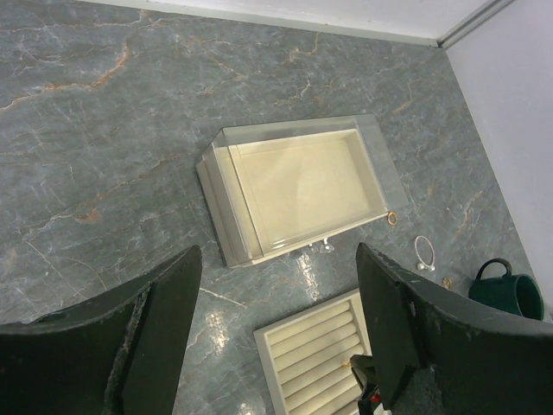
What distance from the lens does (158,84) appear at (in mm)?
429

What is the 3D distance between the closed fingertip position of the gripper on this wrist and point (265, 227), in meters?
0.252

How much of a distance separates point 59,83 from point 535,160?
91.9 cm

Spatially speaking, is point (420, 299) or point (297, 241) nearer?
point (420, 299)

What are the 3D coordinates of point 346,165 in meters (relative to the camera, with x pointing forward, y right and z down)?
(0.498, 0.096, -0.063)

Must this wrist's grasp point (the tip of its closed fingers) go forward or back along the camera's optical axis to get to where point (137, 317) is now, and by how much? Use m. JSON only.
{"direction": "back", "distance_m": 0.066}

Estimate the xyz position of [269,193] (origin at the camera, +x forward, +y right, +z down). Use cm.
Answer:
(41.9, -1.5, -1.9)

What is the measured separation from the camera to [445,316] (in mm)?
71

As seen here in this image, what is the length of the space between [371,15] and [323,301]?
1.847ft

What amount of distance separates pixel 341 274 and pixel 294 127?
0.744 ft

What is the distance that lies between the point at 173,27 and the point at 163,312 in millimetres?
471

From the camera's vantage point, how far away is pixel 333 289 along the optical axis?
1.580 feet

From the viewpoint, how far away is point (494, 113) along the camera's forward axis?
814mm

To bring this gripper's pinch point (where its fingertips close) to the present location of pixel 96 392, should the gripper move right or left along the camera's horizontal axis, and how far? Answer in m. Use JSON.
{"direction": "left", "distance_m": 0.035}

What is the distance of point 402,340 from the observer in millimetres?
94

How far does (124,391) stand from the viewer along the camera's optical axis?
3.03 inches

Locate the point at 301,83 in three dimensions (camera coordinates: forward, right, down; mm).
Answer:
(558, 34, -206)

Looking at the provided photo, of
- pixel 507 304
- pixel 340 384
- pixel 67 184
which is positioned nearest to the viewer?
pixel 67 184

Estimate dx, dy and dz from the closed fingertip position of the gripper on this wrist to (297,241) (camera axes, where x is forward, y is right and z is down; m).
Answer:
(0.249, 0.021, 0.020)

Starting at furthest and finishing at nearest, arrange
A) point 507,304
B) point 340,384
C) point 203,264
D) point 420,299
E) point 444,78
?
point 444,78 > point 507,304 > point 340,384 > point 203,264 > point 420,299

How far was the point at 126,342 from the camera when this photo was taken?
7.8 centimetres

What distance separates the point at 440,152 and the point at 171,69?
0.552 m

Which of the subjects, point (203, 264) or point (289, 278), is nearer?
point (203, 264)

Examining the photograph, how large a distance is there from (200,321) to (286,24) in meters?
0.494

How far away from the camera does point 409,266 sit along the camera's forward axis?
1.878 ft

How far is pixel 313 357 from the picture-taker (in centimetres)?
42.3

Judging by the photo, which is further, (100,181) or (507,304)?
(507,304)
